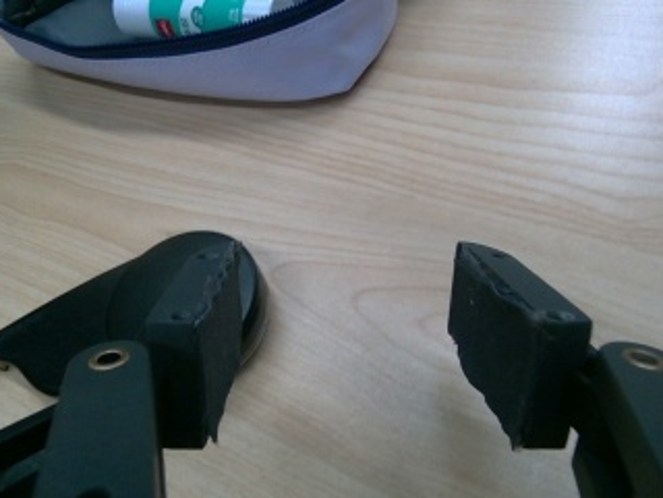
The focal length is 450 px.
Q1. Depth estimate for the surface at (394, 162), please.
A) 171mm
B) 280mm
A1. A)

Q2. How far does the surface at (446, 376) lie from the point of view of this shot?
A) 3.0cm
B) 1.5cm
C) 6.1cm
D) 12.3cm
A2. D)

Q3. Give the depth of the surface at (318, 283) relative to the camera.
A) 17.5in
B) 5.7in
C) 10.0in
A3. B)

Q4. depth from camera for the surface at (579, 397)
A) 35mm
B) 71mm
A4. B)

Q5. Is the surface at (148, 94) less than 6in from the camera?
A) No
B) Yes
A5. A)

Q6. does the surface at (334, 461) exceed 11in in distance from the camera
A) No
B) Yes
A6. A)

